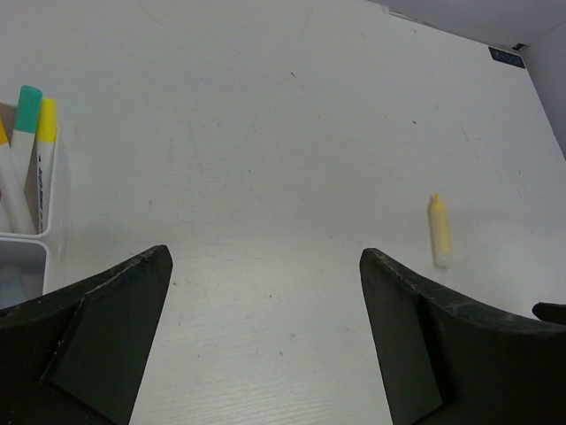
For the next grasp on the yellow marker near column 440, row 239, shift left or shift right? right
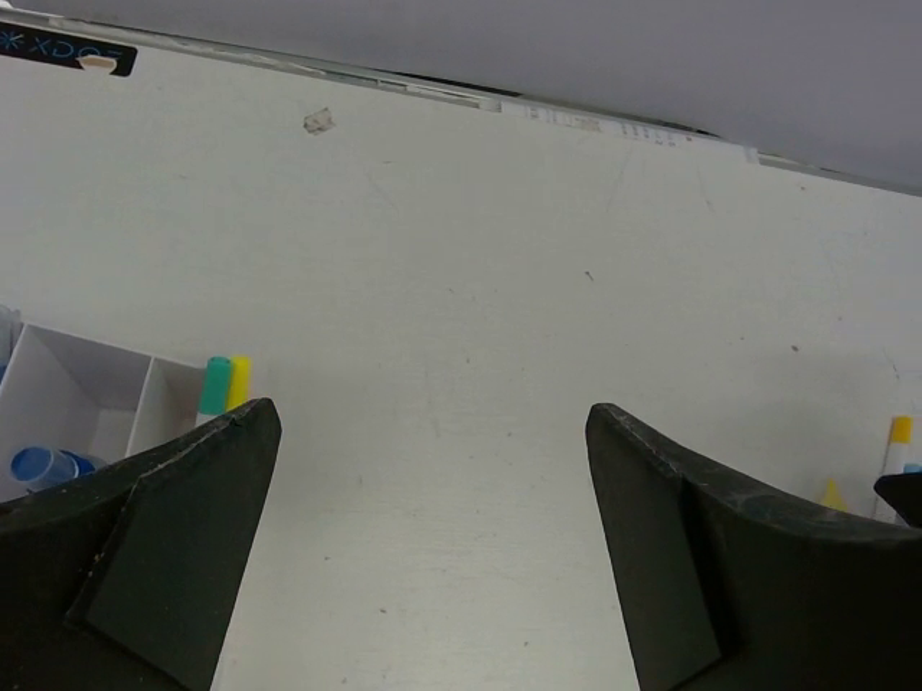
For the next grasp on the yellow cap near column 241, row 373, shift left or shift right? left
